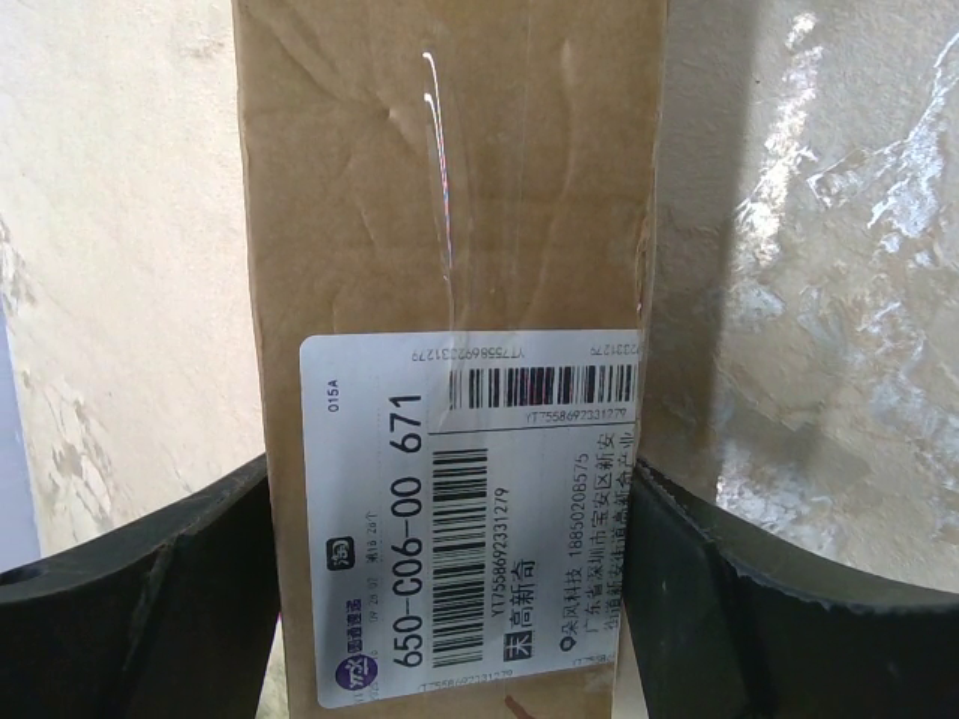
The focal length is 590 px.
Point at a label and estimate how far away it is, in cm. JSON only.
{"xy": [471, 453], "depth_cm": 10.6}
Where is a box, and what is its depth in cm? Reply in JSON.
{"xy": [447, 156], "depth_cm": 9.5}
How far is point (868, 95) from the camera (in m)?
0.127
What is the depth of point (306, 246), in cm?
9.4
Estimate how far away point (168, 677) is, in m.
0.079
